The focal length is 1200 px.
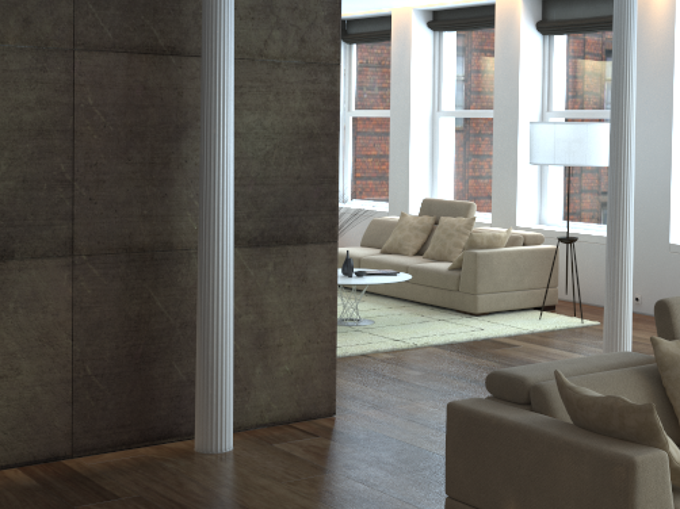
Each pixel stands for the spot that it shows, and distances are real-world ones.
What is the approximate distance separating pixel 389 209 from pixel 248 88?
24.9 ft

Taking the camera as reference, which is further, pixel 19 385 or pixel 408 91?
pixel 408 91

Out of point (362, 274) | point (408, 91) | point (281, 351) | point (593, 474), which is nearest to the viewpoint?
point (593, 474)

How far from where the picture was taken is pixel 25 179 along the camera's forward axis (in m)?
5.86

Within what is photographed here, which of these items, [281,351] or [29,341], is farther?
[281,351]

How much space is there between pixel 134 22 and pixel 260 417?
2.22 meters

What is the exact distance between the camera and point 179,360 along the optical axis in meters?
6.40

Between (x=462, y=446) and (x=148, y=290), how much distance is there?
2.23 m

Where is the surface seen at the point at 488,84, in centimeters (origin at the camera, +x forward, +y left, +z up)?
(1294, -161, 185)

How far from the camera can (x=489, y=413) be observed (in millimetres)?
4531

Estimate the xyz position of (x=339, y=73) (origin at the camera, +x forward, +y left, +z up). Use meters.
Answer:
(6.76, 0.00, 1.02)

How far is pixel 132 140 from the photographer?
241 inches

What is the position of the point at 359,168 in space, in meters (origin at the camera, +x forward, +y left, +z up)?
(15.04, -0.25, 1.08)

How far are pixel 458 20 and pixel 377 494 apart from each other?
27.8ft

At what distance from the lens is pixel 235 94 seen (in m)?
6.42

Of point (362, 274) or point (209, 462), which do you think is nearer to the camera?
point (209, 462)

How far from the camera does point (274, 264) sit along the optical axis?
665 cm

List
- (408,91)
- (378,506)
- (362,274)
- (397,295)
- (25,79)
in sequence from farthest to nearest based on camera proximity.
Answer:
1. (408,91)
2. (397,295)
3. (362,274)
4. (25,79)
5. (378,506)

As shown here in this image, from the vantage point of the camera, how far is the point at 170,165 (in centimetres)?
626

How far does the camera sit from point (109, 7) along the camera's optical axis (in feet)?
19.7

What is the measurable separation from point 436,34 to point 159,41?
7.83m

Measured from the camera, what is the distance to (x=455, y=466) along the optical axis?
469cm

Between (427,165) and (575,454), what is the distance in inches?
384
